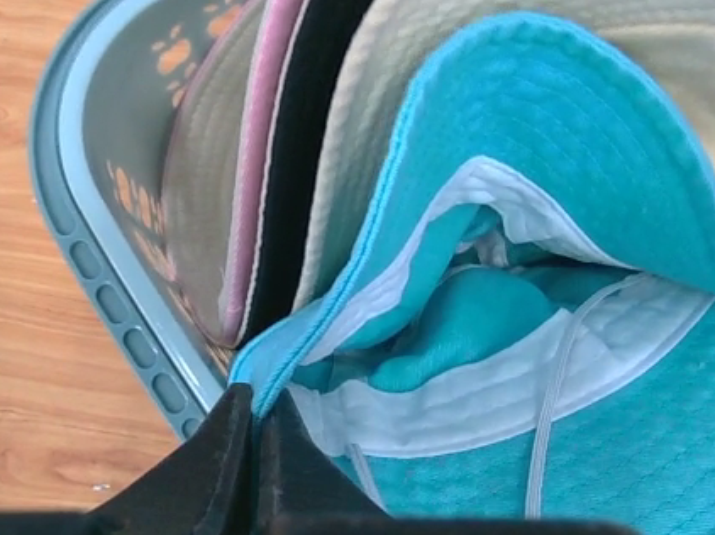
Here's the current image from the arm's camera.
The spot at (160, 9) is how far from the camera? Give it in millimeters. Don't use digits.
Two hundred five millimetres.

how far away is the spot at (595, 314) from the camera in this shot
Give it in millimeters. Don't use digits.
Two hundred fourteen millimetres.

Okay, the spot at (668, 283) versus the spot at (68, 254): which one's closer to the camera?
The spot at (68, 254).

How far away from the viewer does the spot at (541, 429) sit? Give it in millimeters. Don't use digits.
One hundred eighty-nine millimetres.

